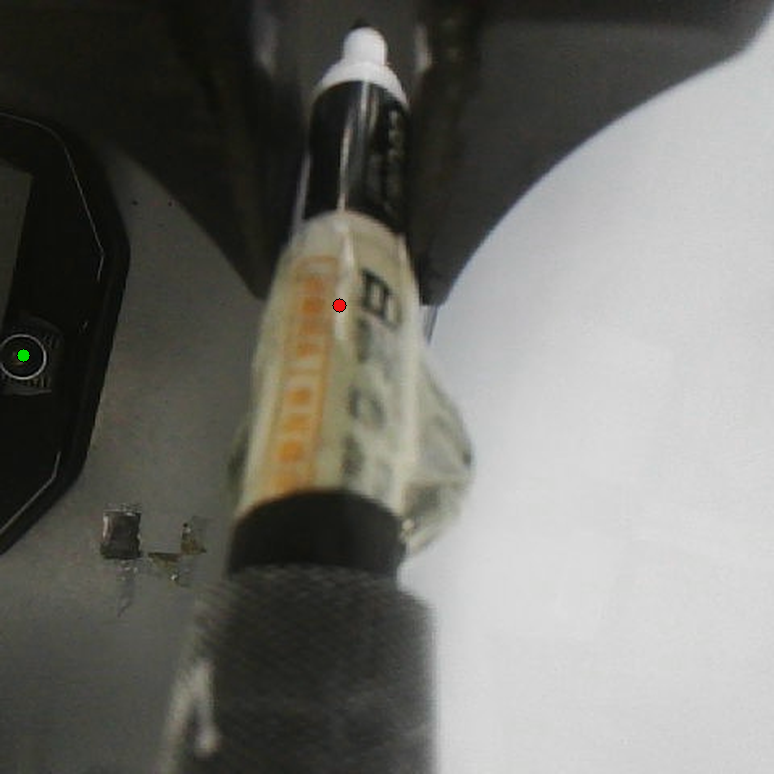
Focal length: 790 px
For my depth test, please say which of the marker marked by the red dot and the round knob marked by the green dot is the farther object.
round knob
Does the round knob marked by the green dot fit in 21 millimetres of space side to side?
No
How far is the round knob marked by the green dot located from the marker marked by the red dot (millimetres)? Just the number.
823
